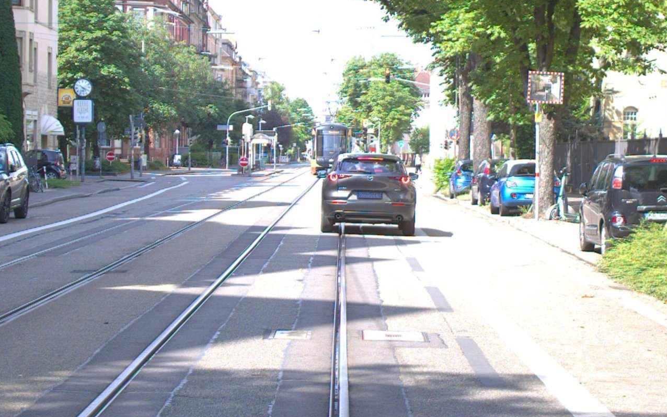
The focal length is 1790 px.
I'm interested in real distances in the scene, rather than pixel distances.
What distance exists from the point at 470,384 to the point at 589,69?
102 feet

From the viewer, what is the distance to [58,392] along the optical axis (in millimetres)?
11294

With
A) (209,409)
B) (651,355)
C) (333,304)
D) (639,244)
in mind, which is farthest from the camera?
(639,244)

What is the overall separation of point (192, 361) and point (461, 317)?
4.68 m

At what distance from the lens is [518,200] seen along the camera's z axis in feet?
154

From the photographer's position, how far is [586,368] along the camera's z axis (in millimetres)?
13513

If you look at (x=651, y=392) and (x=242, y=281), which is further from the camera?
(x=242, y=281)

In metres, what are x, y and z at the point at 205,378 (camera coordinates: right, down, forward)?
(-0.88, 1.15, 12.23)

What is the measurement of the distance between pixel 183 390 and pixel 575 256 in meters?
18.0

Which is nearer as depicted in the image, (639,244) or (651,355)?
(651,355)

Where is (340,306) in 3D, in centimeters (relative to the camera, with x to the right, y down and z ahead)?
(7, 97, 1795)

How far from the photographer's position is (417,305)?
60.6 feet

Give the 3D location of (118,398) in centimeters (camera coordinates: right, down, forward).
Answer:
(-136, 120, 1131)

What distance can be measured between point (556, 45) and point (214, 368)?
1228 inches

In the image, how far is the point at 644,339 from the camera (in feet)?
52.4

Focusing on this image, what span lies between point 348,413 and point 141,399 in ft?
4.33

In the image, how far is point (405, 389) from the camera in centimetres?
1198

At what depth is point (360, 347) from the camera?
14.2 metres

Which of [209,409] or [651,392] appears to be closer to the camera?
[209,409]

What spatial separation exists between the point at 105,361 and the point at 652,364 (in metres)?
4.25

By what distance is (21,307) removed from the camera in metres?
17.3

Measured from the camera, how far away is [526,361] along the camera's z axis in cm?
1371

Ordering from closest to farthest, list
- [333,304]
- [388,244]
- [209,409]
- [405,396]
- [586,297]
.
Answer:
[209,409], [405,396], [333,304], [586,297], [388,244]
